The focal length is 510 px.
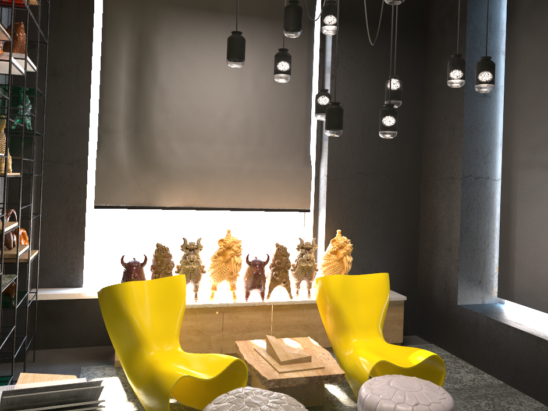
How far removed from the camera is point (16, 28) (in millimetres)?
3509

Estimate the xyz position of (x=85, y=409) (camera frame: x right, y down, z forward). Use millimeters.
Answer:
(-777, 841, 2181)

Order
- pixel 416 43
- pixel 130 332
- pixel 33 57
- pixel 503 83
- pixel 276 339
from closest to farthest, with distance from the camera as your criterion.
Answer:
pixel 130 332 < pixel 276 339 < pixel 33 57 < pixel 503 83 < pixel 416 43

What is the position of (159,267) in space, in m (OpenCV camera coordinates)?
(-0.97, 0.52, 4.40)

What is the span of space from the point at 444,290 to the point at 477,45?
2436mm

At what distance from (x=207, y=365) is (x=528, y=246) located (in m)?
3.08

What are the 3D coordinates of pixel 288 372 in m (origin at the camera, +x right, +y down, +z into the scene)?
(0.10, 1.16, 3.65)

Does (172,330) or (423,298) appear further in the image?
(423,298)

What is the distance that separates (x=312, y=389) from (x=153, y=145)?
2.64 meters

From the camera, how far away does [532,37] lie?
465 centimetres

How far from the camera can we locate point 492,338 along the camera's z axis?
4561mm

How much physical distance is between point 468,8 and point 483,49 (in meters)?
0.42

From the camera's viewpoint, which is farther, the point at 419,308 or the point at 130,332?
the point at 419,308

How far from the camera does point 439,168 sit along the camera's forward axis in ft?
17.4

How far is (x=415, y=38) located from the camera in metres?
5.48

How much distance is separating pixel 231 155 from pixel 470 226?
2448 mm

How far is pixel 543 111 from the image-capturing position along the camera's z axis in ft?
14.9

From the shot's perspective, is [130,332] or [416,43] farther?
[416,43]

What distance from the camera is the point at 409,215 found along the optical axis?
5.58 metres

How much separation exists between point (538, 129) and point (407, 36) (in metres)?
1.70

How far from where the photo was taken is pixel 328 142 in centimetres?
526

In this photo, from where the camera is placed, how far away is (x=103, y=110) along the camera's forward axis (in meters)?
4.81

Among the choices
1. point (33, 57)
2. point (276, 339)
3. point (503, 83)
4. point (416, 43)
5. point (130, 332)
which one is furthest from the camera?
point (416, 43)
